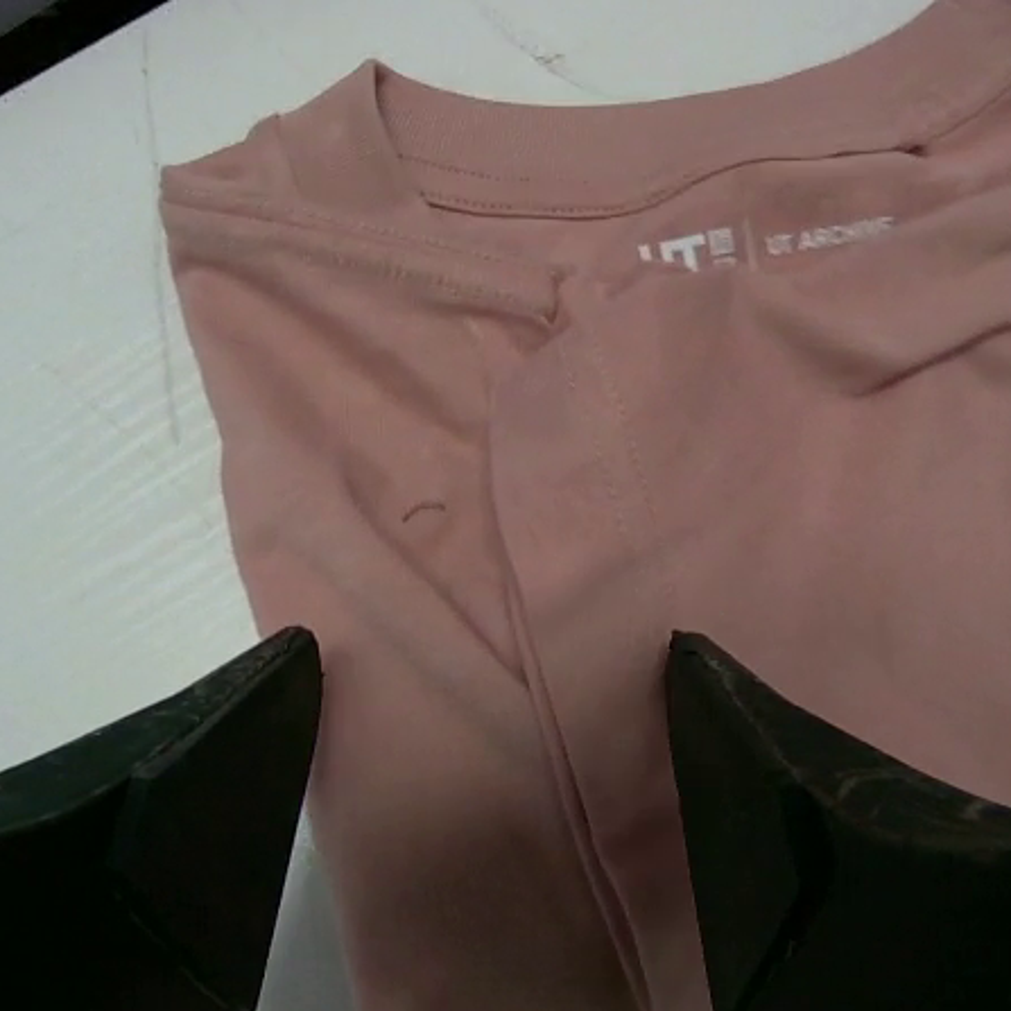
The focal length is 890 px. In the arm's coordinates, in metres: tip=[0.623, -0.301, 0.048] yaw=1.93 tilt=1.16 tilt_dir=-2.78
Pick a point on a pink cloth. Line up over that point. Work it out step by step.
Pink cloth: pixel (847, 367)
Spot straight below the gripper: (491, 656)
Gap right in the image ≈ 0.065 m
Gap up in the image ≈ 0.051 m
Image right, in the arm's axes = (cos(yaw), sin(yaw)) = (cos(1.93), sin(1.93)) = (-0.352, 0.936)
Image up, in the arm's axes = (-sin(yaw), cos(yaw)) = (-0.936, -0.352)
Move = gap right · image right + gap up · image up = 0.065 · (-0.352, 0.936) + 0.051 · (-0.936, -0.352) = (-0.071, 0.043) m
New position = tip + move = (0.623, -0.301) + (-0.071, 0.043) = (0.552, -0.258) m
Distance to move = √((-0.071)² + 0.043²) = 0.083 m
Lined up before moving (within 0.02 m)? 0.083 ≥ 0.02, so no
